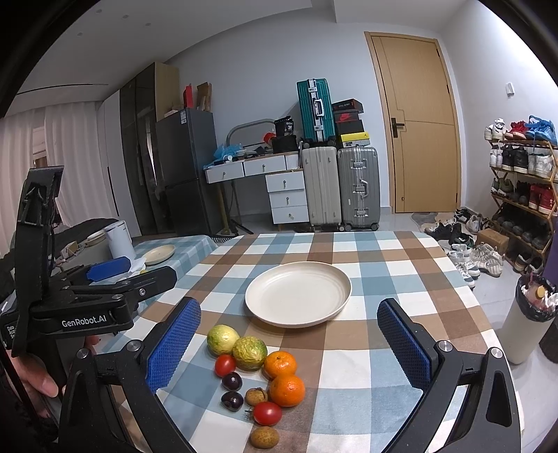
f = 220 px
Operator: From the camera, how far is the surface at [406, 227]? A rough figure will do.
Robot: 1.9 meters
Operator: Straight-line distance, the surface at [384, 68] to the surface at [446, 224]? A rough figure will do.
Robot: 1.8 meters
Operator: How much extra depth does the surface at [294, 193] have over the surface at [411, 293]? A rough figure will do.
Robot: 1.6 meters
